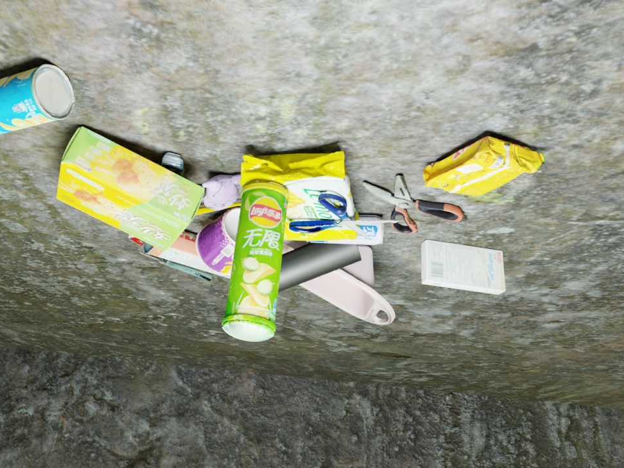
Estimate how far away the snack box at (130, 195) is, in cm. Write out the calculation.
Opposite edges: (62, 156), (191, 221)
True span across the line of sight: about 22.8 cm
Span in pixels = sqrt((191 - 62)^2 + (221 - 156)^2) = 144 px
Focal length: about 600 px
Distance from the camera = focal length * true span / span in pixels = 600 * 22.8 / 144 = 95.0 cm
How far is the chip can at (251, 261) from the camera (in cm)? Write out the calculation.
Opposite edges: (262, 181), (246, 341)
True span across the line of sight: about 22.2 cm
Span in pixels = sqrt((262 - 246)^2 + (341 - 181)^2) = 161 px
Distance from the camera = focal length * true span / span in pixels = 600 * 22.2 / 161 = 82.7 cm
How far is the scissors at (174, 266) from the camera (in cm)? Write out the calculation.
Opposite edges: (142, 253), (213, 276)
True span across the line of sight: about 16.4 cm
Span in pixels = sqrt((213 - 142)^2 + (276 - 253)^2) = 75 px
Distance from the camera = focal length * true span / span in pixels = 600 * 16.4 / 75 = 131.2 cm
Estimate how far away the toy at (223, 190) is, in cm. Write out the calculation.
Opposite edges: (202, 185), (240, 185)
True span across the line of sight: about 6.4 cm
Span in pixels = 240 - 202 = 38 px
Distance from the camera = focal length * true span / span in pixels = 600 * 6.4 / 38 = 101.1 cm
